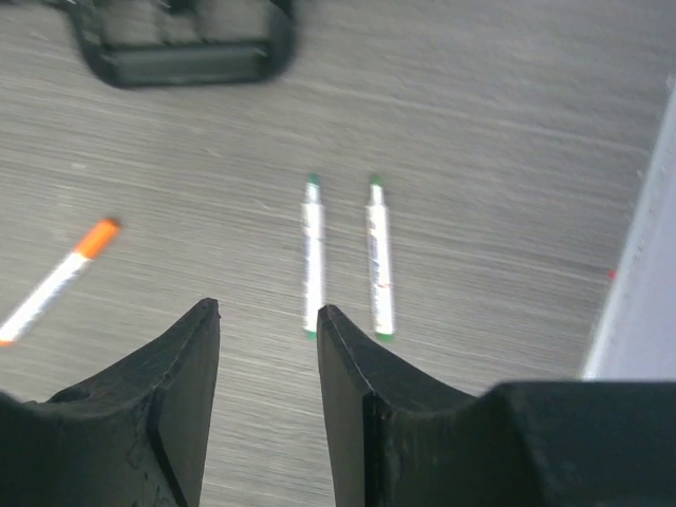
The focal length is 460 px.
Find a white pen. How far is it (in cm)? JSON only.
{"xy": [378, 226], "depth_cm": 30.5}
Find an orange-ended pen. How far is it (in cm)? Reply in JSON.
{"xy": [105, 231], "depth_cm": 31.3}
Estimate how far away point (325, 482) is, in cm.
33.3
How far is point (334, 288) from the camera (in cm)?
31.7
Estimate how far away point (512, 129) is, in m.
0.300
